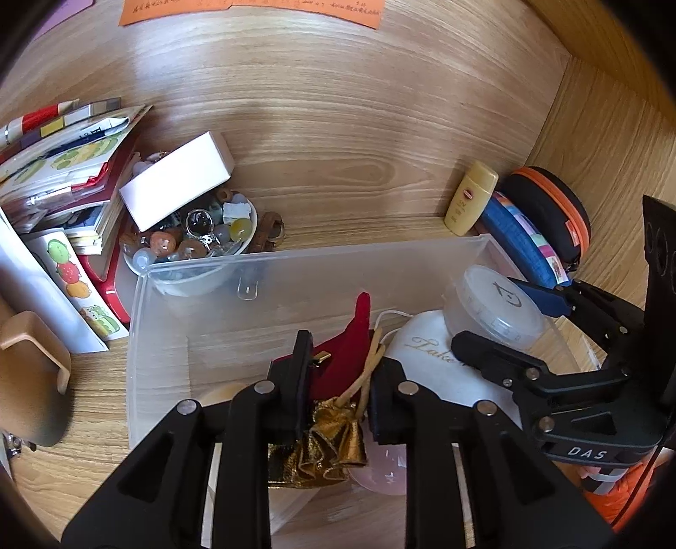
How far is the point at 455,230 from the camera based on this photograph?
0.322m

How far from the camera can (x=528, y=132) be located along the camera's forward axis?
27.2cm

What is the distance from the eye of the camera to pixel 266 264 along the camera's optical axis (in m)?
0.138

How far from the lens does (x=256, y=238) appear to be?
21.1 centimetres

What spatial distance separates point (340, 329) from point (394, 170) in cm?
18.4

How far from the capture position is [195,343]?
164 mm

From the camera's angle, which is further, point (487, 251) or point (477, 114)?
point (477, 114)

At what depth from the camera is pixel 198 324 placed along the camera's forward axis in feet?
0.560

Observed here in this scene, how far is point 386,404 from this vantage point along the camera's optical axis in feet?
0.243

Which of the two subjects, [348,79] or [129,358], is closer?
[129,358]

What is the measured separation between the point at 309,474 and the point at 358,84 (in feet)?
0.861

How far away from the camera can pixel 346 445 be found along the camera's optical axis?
0.258ft

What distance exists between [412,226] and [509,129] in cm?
20.9

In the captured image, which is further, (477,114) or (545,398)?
(477,114)

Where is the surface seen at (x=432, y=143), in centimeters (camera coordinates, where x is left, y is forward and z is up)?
(-10.8, 25.6, 14.8)

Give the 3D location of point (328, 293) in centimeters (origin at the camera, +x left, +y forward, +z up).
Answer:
(0.6, 17.8, -1.4)

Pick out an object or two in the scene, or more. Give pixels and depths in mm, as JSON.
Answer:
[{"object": "wooden tabletop", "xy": [352, 229], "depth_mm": 286}, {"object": "white box", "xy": [177, 186], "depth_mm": 128}]

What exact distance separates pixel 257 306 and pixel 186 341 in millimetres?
60
